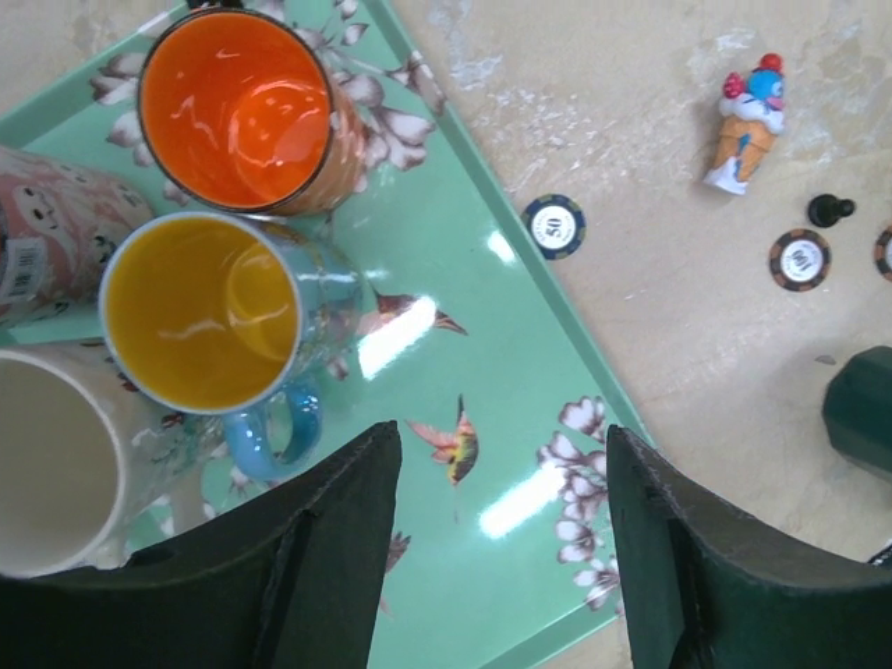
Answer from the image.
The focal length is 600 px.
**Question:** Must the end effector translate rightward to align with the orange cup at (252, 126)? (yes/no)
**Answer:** No.

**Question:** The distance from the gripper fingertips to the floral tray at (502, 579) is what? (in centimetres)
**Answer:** 28.2

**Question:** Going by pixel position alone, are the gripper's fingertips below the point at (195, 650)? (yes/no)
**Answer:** No.

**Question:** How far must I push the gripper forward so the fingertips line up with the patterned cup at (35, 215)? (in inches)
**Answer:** 5.0

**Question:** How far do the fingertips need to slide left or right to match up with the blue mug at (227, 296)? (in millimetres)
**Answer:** left 165

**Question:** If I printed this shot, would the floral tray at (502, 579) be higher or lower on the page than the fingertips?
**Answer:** Lower.

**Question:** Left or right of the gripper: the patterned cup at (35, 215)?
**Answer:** left

